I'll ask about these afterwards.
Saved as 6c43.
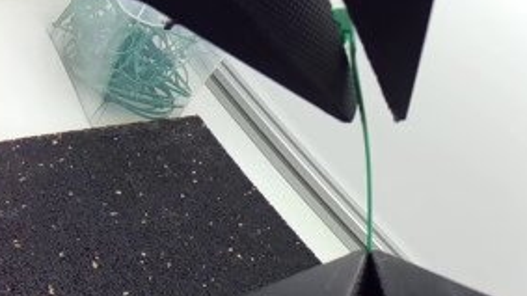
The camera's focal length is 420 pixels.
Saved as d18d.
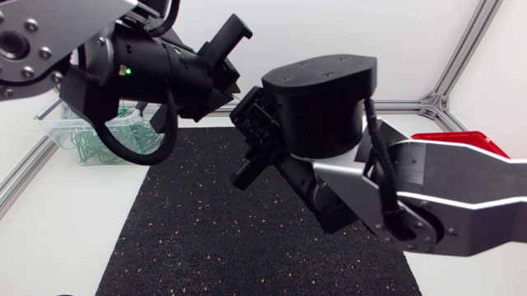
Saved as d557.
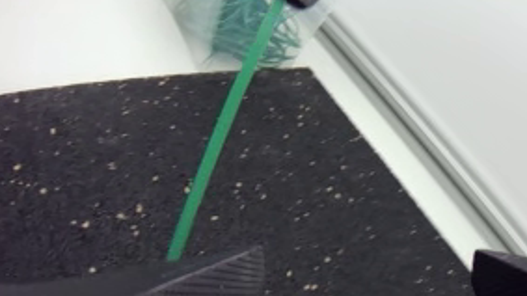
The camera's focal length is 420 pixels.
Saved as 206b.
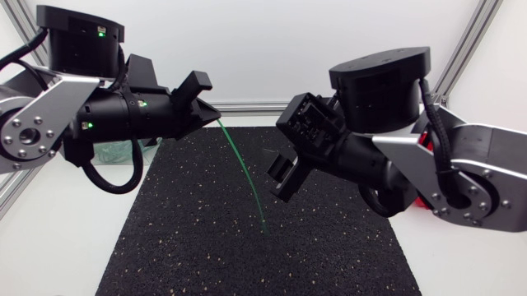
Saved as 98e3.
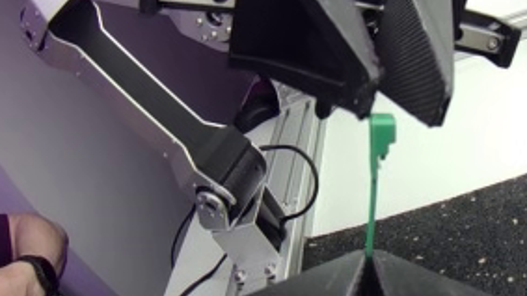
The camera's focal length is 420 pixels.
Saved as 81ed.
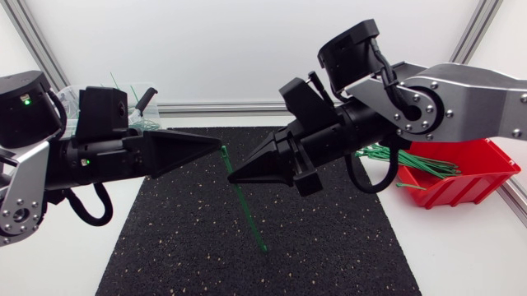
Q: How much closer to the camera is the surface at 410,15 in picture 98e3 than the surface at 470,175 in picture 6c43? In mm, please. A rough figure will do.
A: 372
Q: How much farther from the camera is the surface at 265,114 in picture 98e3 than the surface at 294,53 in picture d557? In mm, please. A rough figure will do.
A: 274
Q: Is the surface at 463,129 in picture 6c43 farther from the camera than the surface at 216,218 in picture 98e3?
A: Yes.
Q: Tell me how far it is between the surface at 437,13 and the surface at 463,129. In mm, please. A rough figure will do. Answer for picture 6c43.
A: 155
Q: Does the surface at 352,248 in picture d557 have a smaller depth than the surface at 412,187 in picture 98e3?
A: Yes.
